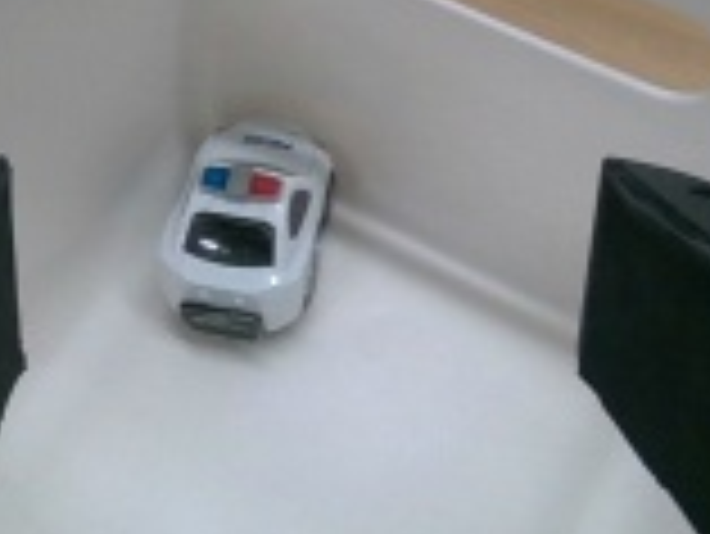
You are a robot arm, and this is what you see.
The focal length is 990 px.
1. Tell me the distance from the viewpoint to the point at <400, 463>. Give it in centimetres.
26.4 centimetres
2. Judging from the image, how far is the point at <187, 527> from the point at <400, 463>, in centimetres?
5.7 centimetres
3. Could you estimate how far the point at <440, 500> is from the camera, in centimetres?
26.1 centimetres
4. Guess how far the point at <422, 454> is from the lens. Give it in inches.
10.4 inches
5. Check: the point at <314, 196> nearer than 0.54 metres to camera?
yes
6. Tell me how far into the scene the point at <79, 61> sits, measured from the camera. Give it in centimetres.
22.2 centimetres
